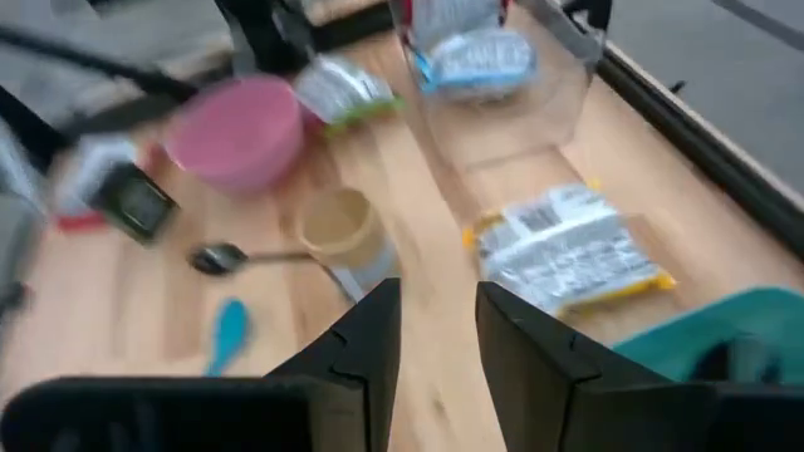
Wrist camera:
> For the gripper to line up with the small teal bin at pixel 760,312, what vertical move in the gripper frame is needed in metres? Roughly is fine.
down 0.09m
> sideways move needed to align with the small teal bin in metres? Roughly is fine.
right 0.22m
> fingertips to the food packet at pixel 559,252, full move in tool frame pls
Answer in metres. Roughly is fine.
right 0.11m, down 0.07m, forward 0.19m
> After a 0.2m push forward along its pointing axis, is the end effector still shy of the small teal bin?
no
